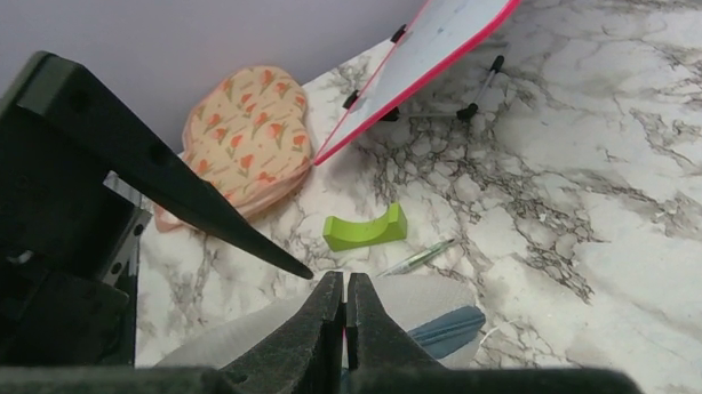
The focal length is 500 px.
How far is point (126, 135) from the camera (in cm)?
17.4
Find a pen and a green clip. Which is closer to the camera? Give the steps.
Pen: pixel (420, 257), depth: about 43.5 cm
Green clip: pixel (366, 227), depth: about 48.1 cm
Depths: 43.5 < 48.1
Answer: pen
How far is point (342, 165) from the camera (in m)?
0.578
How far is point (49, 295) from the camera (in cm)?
18.5
